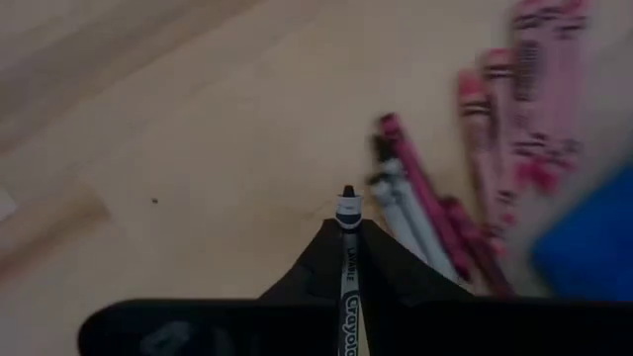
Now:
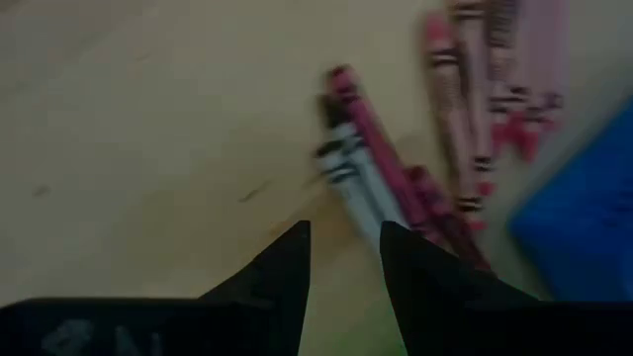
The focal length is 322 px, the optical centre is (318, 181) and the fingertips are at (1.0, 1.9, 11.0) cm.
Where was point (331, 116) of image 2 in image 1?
[381, 152]
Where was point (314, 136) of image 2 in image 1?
[366, 167]
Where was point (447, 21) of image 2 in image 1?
[480, 78]
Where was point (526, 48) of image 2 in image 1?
[548, 103]
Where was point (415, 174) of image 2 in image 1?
[449, 204]
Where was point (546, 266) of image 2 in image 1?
[563, 290]
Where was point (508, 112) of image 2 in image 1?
[532, 155]
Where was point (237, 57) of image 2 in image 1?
[309, 102]
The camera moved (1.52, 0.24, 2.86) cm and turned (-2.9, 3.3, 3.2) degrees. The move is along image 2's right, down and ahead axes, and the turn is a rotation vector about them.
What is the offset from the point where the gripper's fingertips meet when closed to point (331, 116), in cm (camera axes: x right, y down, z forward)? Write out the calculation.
Same point in image 1: (381, 152)
Lens distortion: small
Corrected for the turn = (381, 152) rotated by (2.9, -3.3, -3.2) degrees = (360, 133)
Shift in x = 360 − 331 = 29 px
Pixels from centre = 360 − 318 = 42 px
Depth = (focal length × move right − pixels from centre × move ahead) ÷ shift = (322 × 1.52 − 42 × 2.86) ÷ 29 = (489.44 − 120.12) ÷ 29 = 369.32 ÷ 29 = 12.7 cm
Right of the camera = (x − centre x) × depth ÷ focal length = (331 − 318) × 12.7 ÷ 322 = 0.5 cm
Down from the camera = (y − centre y) × depth ÷ focal length = (116 − 181) × 12.7 ÷ 322 = -2.6 cm
Offset = (right, down, depth) − fingertips = (0.5, -2.6, 12.7) − (1.0, 1.9, 11.0) = (-0.5, -4.5, 1.7) cm
If I closed now, would that point be between the fingertips? no
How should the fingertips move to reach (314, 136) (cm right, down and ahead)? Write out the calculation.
Same point in image 1: (366, 167)
Lens distortion: small
Corrected for the turn = (366, 167) rotated by (2.9, -3.3, -3.2) degrees = (346, 149)
Shift in x = 346 − 314 = 32 px
Pixels from centre = 346 − 318 = 28 px
Depth = (focal length × move right − pixels from centre × move ahead) ÷ shift = (322 × 1.52 − 28 × 2.86) ÷ 32 = (489.44 − 80.08) ÷ 32 = 409.36 ÷ 32 = 12.8 cm
Right of the camera = (x − centre x) × depth ÷ focal length = (314 − 318) × 12.8 ÷ 322 = -0.2 cm
Down from the camera = (y − centre y) × depth ÷ focal length = (136 − 181) × 12.8 ÷ 322 = -1.8 cm
Offset = (right, down, depth) − fingertips = (-0.2, -1.8, 12.8) − (1.0, 1.9, 11.0) = (-1.2, -3.7, 1.8) cm
If I closed now, would that point be between the fingertips? no
